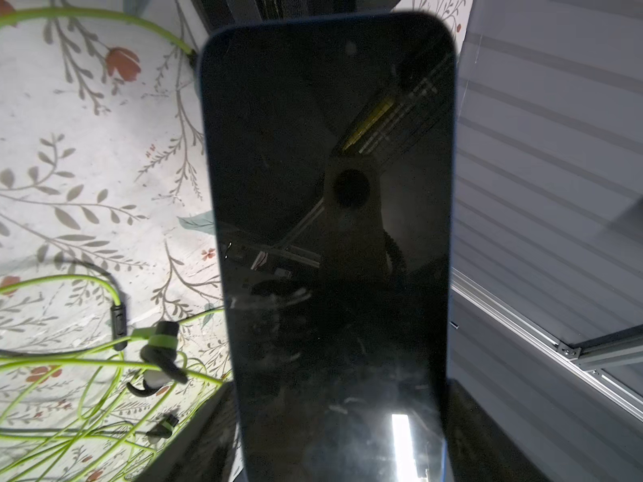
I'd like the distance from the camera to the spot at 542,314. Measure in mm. 606 millimeters
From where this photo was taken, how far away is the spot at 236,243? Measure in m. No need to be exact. 0.08 meters
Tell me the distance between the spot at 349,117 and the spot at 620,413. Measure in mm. 914 millimeters
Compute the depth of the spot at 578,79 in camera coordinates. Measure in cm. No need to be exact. 30 centimeters
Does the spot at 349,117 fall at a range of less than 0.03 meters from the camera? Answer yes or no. No
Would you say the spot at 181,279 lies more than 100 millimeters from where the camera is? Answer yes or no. Yes
